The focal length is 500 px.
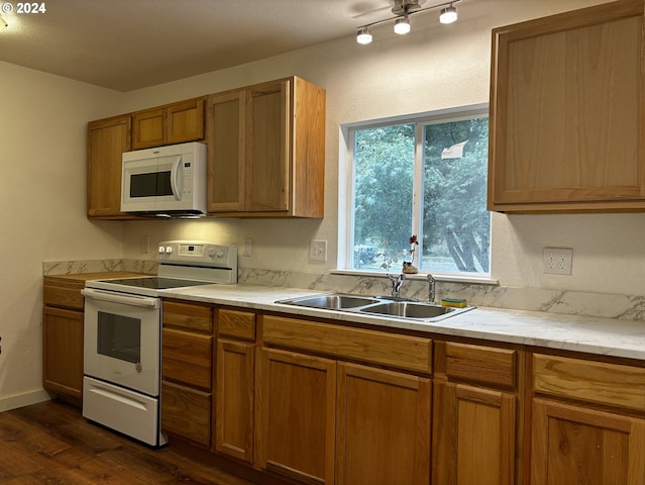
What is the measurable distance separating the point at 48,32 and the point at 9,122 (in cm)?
89

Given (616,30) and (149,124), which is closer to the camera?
(616,30)

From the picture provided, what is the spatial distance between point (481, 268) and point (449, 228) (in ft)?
0.86

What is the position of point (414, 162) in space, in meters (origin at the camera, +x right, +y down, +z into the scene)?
(0.50, -0.43, 2.68)

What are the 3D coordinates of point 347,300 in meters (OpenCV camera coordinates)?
(0.13, 0.31, 2.65)

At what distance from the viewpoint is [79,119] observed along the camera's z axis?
3.77 metres

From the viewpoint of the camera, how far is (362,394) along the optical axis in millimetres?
2004

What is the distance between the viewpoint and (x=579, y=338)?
5.25ft

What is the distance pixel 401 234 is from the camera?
8.98ft

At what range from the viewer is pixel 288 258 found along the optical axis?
3.05 metres

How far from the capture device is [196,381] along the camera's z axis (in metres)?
2.56

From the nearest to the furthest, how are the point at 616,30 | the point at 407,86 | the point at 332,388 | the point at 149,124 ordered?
the point at 616,30 < the point at 332,388 < the point at 407,86 < the point at 149,124

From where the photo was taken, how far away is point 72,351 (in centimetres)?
333

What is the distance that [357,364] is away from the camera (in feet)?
6.63

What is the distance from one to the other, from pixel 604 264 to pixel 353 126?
1481 millimetres

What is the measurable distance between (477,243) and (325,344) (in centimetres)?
95

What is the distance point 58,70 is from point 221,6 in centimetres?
172

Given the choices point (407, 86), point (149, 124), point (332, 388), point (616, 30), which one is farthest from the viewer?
point (149, 124)

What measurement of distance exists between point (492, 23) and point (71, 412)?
3.44 m

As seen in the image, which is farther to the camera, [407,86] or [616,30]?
[407,86]

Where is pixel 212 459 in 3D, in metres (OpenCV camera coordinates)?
(-0.58, 1.14, 2.60)

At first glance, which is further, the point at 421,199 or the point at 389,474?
the point at 421,199

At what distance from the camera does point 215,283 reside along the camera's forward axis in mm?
3202
